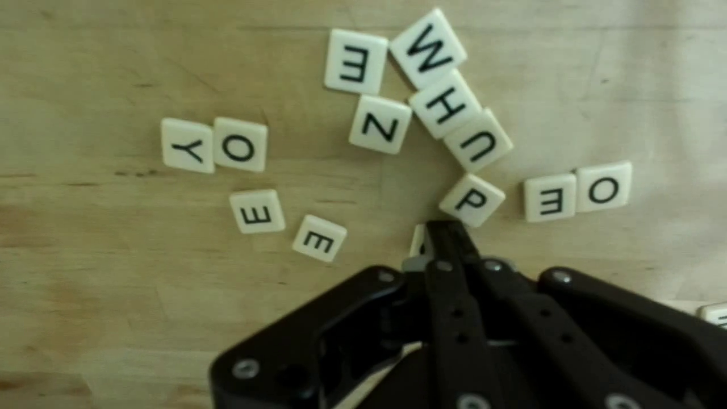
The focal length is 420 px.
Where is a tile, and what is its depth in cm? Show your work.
Pixel: (427, 50)
Endpoints: (401, 68), (454, 32)
Size in pixels = √((454 − 401)² + (68 − 32)²) = 64 px
Physical size ≈ 1.9 cm
Distance from the camera = focal length × physical size ÷ size in pixels = 420 × 1.9 ÷ 64 = 12.5 cm
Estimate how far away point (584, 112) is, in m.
0.14
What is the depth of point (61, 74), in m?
0.15
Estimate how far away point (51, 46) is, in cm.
14.1
